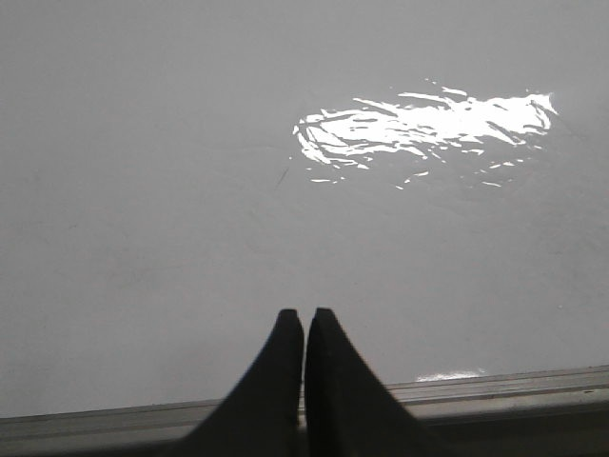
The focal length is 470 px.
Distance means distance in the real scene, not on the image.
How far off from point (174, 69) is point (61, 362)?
0.191 metres

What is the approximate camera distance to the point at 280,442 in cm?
6.3

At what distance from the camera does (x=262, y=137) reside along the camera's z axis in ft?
0.983

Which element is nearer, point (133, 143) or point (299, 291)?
point (299, 291)

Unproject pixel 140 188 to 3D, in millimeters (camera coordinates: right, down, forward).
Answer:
(-100, -12, 287)

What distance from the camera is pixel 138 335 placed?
25.9 cm

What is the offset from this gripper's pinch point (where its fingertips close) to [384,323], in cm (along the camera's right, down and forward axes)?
(4.5, 3.1, 14.7)

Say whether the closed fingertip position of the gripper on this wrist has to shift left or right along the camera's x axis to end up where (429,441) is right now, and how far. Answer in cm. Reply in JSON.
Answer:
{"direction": "right", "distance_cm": 1.8}

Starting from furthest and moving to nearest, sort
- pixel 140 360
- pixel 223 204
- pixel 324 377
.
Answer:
pixel 223 204 → pixel 140 360 → pixel 324 377

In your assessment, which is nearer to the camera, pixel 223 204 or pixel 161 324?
pixel 161 324

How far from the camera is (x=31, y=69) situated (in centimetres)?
31.4

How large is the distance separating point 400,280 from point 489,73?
0.509 feet

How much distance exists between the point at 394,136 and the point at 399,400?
0.156 m

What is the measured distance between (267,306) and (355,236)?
0.214 feet

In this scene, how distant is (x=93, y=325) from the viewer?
26.0 cm

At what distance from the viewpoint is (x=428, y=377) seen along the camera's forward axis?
25.4 cm

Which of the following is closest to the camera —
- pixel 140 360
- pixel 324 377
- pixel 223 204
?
pixel 324 377

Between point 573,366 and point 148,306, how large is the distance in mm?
235

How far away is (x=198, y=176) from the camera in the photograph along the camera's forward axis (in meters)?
0.290

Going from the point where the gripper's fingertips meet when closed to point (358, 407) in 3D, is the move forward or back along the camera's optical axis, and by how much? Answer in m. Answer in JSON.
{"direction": "back", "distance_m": 0.043}

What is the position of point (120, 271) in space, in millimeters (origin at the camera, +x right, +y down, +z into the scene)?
(-106, 36, 270)

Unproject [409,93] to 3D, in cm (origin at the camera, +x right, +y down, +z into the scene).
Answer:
(6.9, -7.7, 31.1)

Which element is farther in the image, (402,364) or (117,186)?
(117,186)

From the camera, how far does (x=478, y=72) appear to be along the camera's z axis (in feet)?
1.038

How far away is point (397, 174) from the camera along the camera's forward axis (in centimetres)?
29.2

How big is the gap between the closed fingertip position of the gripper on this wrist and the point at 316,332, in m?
0.019

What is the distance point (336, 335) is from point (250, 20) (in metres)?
0.284
